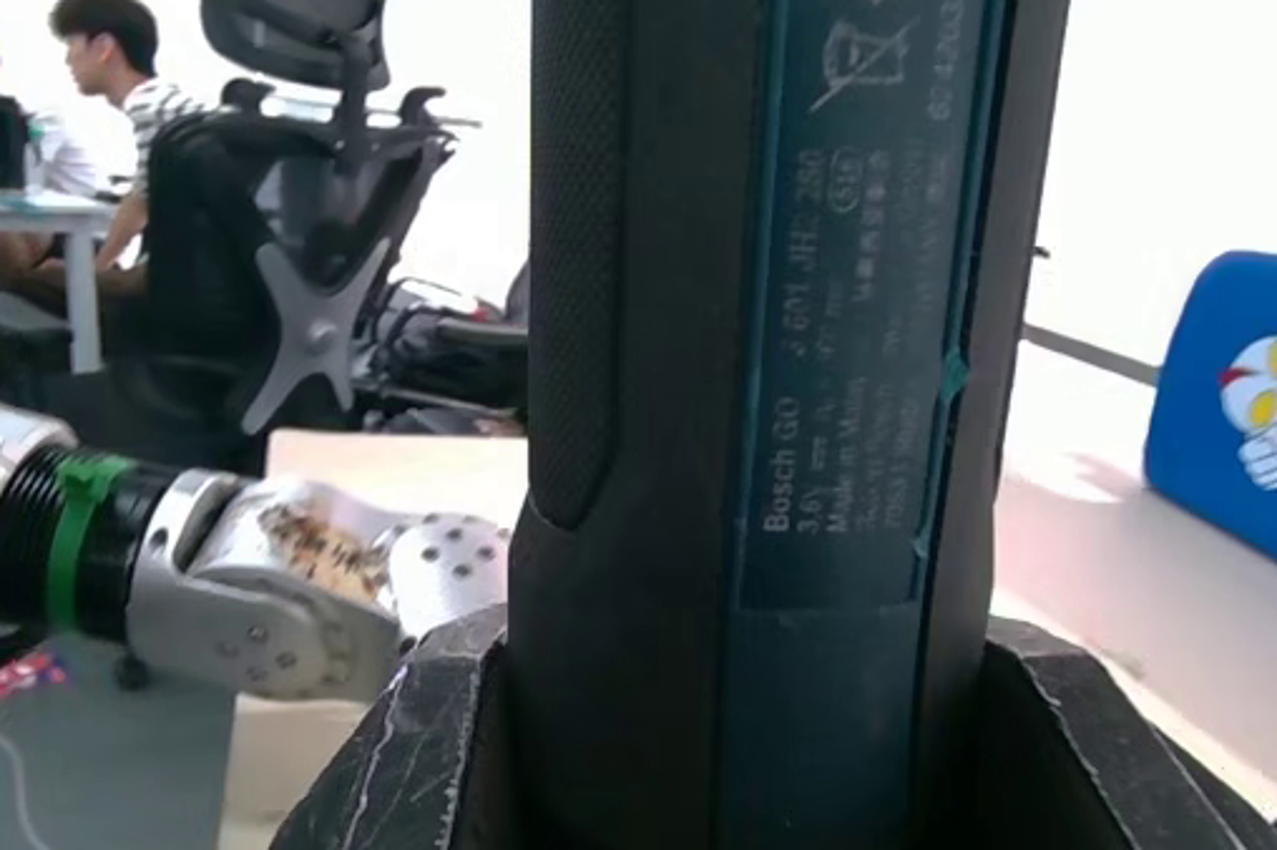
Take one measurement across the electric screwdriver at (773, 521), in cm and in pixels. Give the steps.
Actual size ≈ 3.3 cm
Edge pixels: (523, 511), (990, 530)
Apparent size = sqrt((990 - 523)^2 + (530 - 511)^2) = 467 px
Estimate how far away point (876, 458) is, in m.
0.062
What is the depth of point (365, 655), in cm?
28.9
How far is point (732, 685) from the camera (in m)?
0.065
